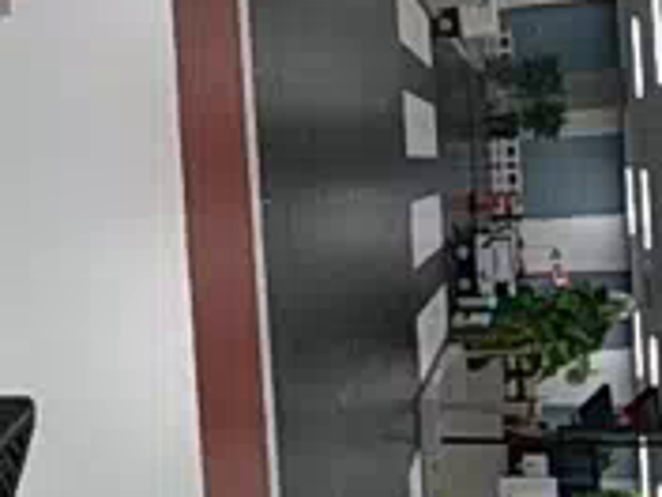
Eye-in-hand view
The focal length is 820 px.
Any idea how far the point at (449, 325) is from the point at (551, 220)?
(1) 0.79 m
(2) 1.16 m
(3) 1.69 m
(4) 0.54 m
3
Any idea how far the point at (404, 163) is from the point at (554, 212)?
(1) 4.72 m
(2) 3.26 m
2
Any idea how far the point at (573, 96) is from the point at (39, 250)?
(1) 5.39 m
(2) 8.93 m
2
